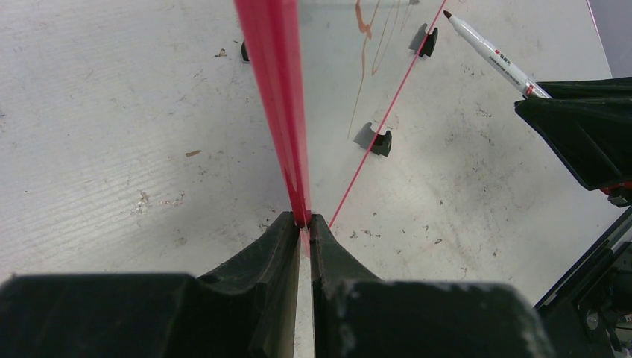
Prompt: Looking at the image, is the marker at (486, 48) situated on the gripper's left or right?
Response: Right

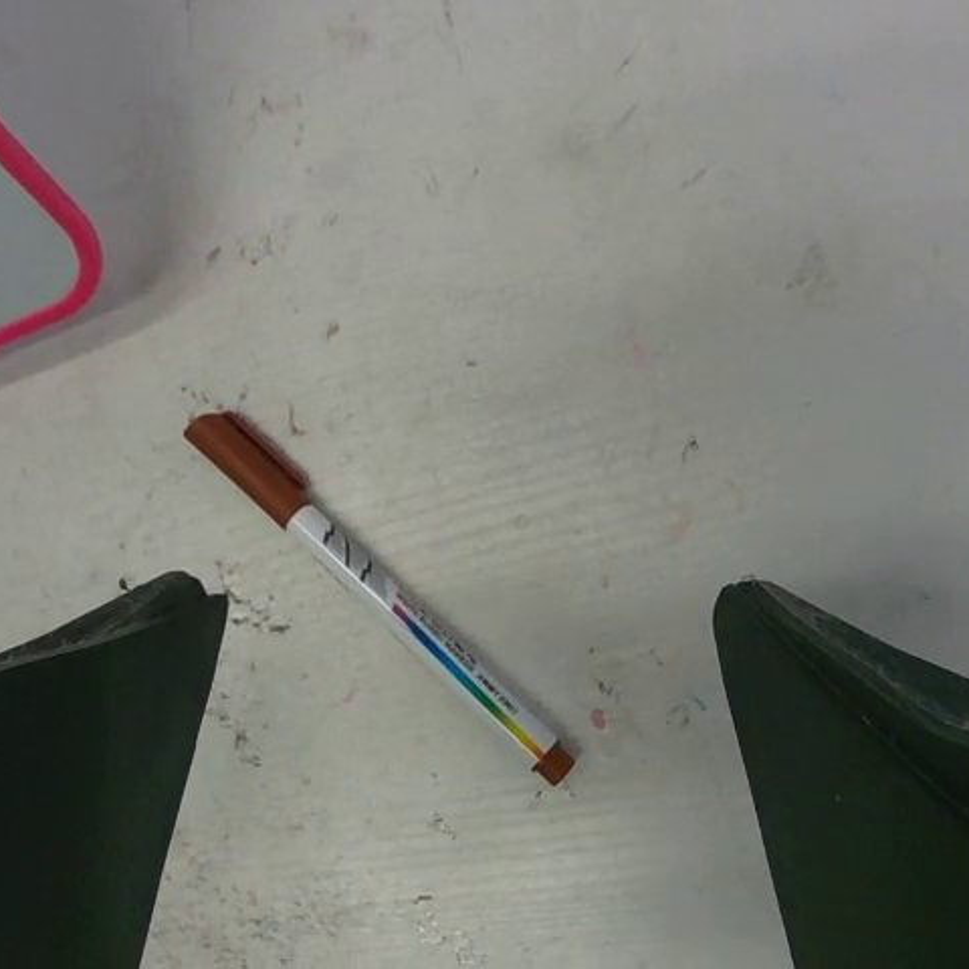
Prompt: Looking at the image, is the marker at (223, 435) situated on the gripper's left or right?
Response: Left

